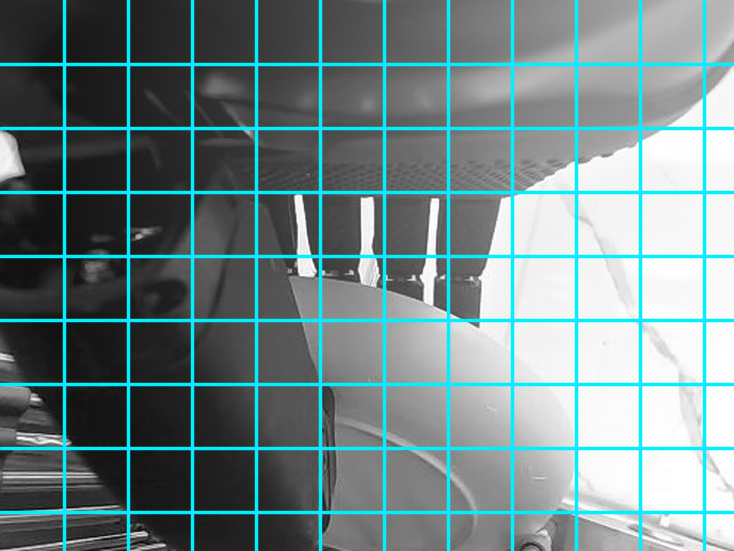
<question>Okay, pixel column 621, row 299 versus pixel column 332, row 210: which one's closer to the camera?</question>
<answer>pixel column 332, row 210</answer>
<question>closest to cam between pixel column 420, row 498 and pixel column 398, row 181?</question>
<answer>pixel column 398, row 181</answer>
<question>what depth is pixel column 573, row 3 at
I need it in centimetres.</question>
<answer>4.3</answer>
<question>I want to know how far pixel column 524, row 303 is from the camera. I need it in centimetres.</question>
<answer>47.8</answer>
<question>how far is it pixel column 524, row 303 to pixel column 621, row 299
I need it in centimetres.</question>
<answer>9.5</answer>
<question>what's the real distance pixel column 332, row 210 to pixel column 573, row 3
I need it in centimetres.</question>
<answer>7.9</answer>
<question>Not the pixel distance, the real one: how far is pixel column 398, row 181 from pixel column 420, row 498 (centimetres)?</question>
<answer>8.5</answer>
